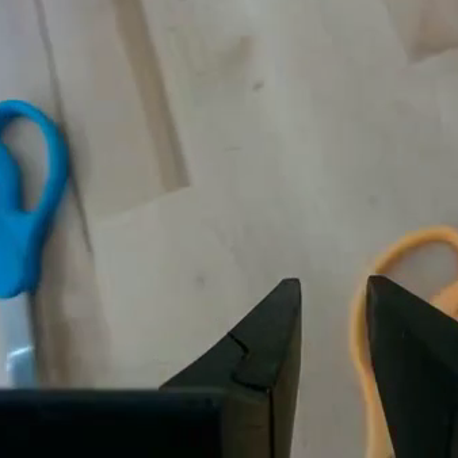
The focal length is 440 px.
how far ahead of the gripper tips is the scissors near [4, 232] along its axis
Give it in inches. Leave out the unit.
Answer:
2
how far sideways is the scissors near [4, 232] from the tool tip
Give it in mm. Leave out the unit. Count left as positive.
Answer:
117
